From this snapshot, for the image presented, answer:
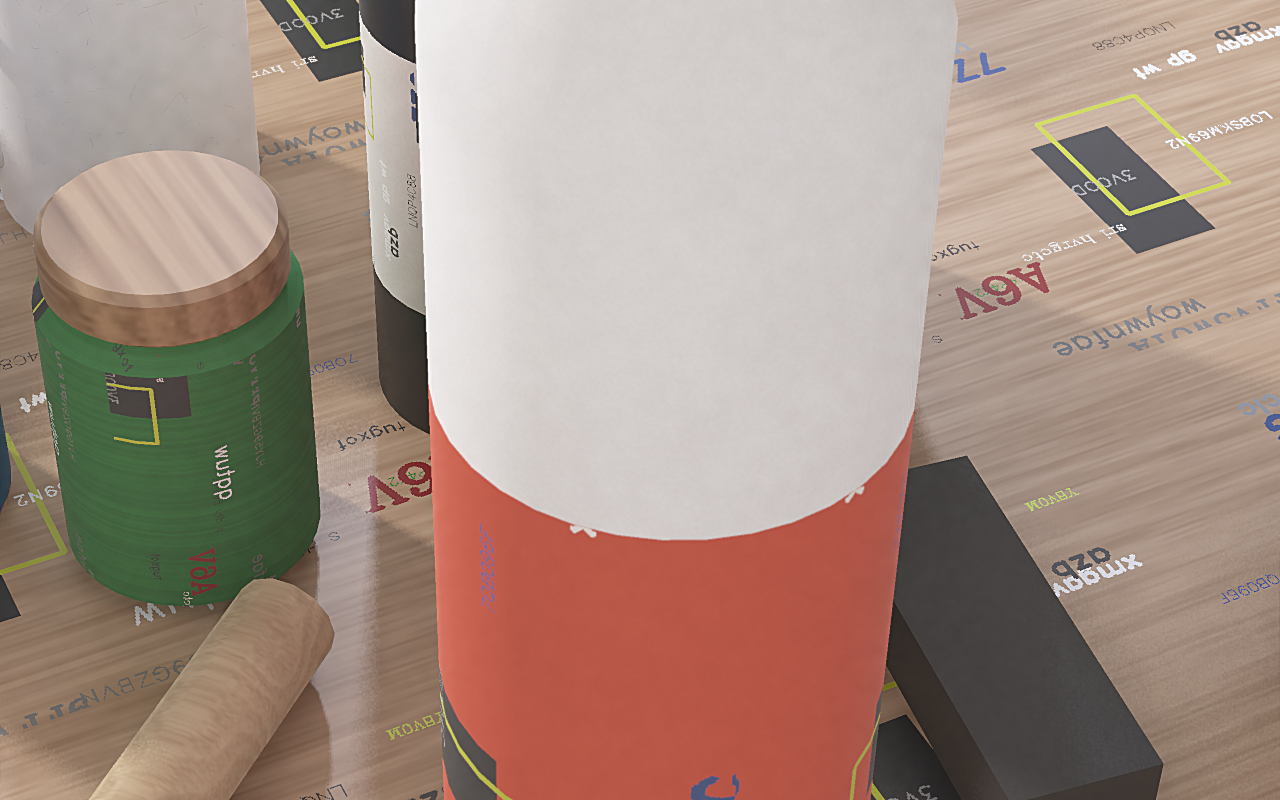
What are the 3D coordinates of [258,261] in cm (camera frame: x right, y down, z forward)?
(-8.4, -3.1, 62.1)

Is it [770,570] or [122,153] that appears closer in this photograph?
[770,570]

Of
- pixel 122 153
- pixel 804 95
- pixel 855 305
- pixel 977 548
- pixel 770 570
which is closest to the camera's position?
pixel 804 95

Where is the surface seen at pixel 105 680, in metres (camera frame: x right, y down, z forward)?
(-0.125, 0.065, 0.658)

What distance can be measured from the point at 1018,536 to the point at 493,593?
7.99 inches

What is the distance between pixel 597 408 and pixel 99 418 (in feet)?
0.684

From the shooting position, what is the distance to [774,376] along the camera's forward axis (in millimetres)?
455

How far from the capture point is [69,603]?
67.6 cm

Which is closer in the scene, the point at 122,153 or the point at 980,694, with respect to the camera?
the point at 980,694

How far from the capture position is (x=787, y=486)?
1.551ft

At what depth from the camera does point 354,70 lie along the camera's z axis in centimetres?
84.5

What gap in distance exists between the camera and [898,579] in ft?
2.157

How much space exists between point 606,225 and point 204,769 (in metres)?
0.225

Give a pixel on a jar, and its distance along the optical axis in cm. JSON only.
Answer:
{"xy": [177, 376], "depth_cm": 62.1}

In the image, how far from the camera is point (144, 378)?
2.037 feet

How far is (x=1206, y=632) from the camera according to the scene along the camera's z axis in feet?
2.221

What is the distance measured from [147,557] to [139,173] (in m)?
0.090

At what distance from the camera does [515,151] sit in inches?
17.04
